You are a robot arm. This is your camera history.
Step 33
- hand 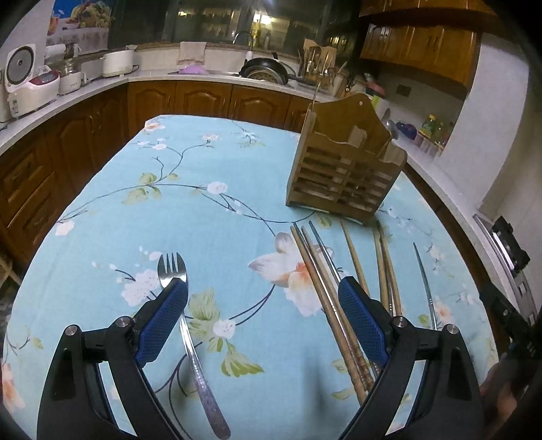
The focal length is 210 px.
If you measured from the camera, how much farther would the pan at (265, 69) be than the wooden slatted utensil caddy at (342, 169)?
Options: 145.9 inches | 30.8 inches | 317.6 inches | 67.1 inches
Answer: 30.8 inches
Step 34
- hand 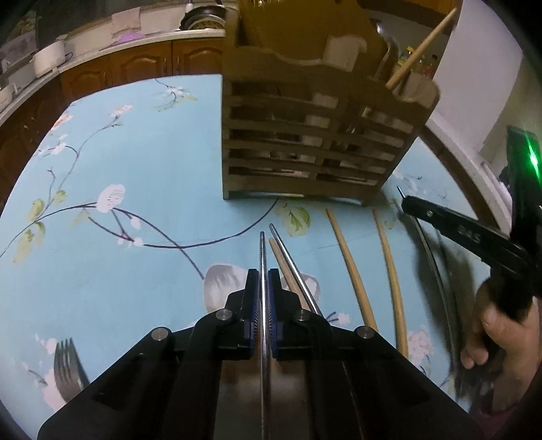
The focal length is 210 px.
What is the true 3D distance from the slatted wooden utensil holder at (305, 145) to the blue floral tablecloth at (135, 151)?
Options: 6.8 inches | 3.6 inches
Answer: 6.8 inches
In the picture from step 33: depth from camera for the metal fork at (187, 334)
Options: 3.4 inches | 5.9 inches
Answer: 5.9 inches
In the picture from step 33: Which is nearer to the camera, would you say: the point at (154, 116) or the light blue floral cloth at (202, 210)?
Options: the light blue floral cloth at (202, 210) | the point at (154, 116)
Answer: the light blue floral cloth at (202, 210)
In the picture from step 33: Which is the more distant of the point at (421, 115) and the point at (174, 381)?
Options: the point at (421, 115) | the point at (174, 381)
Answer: the point at (421, 115)
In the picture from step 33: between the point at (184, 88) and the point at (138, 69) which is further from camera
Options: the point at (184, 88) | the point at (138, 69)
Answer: the point at (138, 69)
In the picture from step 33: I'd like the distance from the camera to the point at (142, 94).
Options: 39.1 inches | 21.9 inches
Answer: 39.1 inches
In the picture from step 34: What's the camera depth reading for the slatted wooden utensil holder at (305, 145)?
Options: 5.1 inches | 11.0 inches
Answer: 5.1 inches
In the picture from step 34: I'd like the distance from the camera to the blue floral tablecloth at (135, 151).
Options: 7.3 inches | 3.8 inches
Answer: 7.3 inches
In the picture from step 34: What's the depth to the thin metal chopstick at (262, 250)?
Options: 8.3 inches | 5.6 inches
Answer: 5.6 inches
